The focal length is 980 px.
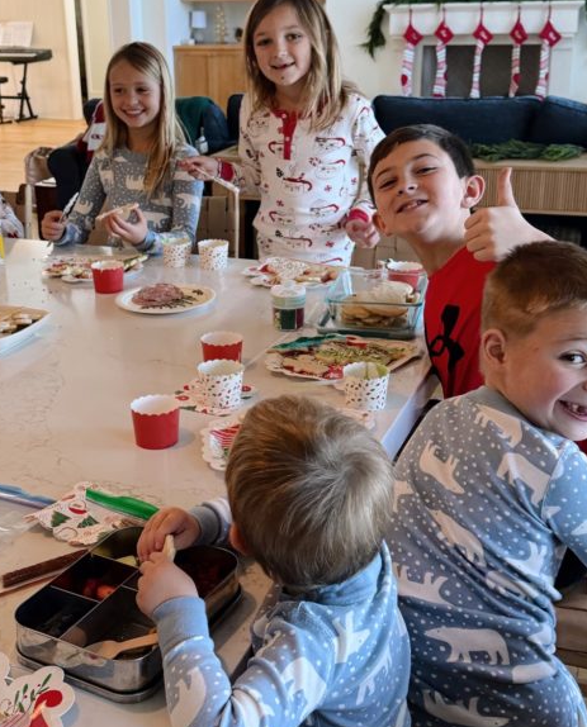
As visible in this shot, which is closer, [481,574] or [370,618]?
[370,618]

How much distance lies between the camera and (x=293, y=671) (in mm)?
912

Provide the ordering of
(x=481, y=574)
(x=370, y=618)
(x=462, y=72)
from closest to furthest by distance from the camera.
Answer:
(x=370, y=618) < (x=481, y=574) < (x=462, y=72)

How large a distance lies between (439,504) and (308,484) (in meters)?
0.32

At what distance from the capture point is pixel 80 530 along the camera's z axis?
1.17m

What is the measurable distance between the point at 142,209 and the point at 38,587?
1.81 metres

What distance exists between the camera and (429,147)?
6.07 feet

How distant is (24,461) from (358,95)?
171 centimetres

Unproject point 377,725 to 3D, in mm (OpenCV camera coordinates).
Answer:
(87, 379, 1026)

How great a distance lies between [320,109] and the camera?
2646 mm

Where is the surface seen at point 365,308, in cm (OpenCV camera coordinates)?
(14, -11, 192)

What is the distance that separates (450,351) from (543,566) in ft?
1.90

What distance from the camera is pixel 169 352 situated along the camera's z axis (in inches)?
71.0

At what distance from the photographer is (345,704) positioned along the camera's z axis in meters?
0.99

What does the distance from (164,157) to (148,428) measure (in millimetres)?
1509

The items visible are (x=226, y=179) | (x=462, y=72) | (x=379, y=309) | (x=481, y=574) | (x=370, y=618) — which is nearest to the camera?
(x=370, y=618)

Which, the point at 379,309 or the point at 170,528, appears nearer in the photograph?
the point at 170,528

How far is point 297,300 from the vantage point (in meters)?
1.91

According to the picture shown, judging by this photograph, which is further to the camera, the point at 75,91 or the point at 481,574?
the point at 75,91

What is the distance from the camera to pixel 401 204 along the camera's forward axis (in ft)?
6.14

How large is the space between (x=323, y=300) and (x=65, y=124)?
934cm

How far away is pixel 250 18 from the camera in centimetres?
261

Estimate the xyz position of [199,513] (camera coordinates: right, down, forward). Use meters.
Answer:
(-0.11, 0.18, 1.13)
